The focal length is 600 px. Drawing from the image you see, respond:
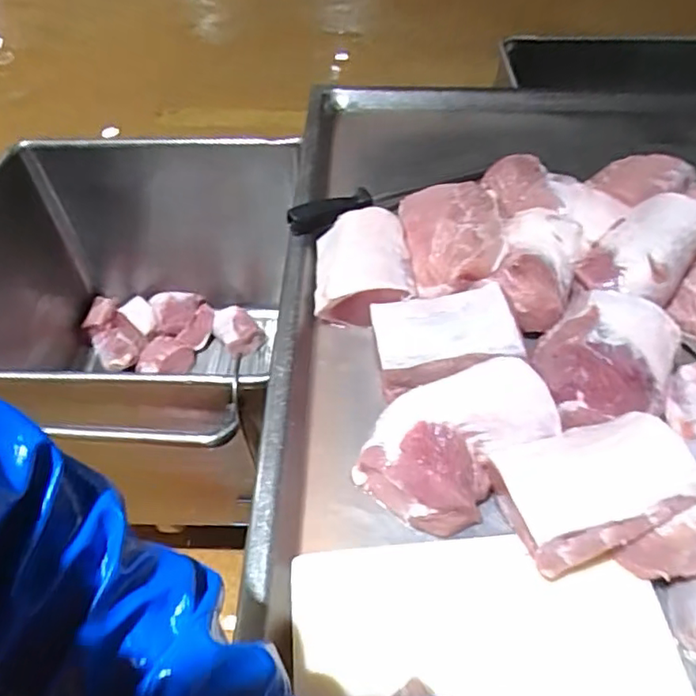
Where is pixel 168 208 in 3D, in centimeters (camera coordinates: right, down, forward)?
(-42.4, -33.1, 142.3)

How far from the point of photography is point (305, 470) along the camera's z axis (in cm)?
61.4

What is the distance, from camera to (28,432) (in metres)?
0.32

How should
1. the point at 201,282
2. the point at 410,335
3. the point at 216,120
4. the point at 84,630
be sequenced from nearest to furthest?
the point at 84,630, the point at 410,335, the point at 201,282, the point at 216,120

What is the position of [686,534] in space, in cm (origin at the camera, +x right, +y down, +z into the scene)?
(27.0, 14.8, 47.9)

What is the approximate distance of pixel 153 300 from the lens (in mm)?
1534

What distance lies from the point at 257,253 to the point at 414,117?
0.59 meters

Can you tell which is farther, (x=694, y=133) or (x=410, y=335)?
(x=694, y=133)

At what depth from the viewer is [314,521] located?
58.1 cm

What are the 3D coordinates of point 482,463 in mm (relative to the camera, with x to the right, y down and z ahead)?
(128, 110, 571)

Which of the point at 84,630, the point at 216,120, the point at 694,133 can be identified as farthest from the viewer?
the point at 216,120

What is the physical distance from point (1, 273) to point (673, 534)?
4.858ft

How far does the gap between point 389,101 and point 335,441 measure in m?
0.64

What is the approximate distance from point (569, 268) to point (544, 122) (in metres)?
0.42

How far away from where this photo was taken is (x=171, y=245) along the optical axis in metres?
1.50

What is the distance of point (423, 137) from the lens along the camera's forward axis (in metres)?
1.02

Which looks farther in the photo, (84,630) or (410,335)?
(410,335)

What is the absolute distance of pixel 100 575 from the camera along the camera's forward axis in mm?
339

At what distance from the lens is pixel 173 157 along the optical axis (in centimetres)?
130.2

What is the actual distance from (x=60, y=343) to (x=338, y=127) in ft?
3.03

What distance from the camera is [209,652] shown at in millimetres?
336

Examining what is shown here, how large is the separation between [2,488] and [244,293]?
1291 mm

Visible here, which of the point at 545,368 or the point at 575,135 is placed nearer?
the point at 545,368
